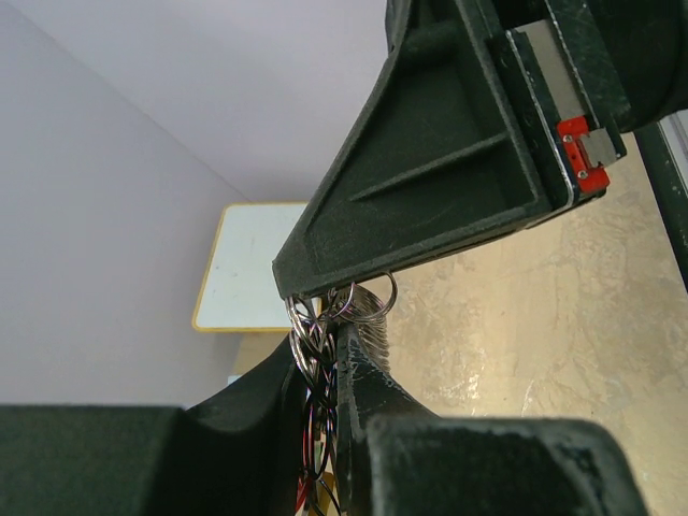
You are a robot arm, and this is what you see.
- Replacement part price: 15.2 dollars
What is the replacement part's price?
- 15.2 dollars
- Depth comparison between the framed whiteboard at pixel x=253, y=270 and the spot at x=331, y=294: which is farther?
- The framed whiteboard at pixel x=253, y=270 lies farther out.
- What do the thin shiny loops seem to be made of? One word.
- Metal
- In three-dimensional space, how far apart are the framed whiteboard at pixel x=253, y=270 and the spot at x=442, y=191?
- Looks like 66.1 cm.
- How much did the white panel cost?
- I can't tell its cost from the photo.
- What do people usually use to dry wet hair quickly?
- A hair dryer
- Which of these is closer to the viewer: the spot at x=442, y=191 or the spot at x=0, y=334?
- Going with the spot at x=442, y=191.
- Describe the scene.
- A dark gripper is close to the camera, with a tangle of shiny wire loops at its tip. Behind it are pale walls, a white panel with a yellow edge and a beige surface. A small red part is visible on the gripper at the upper right.
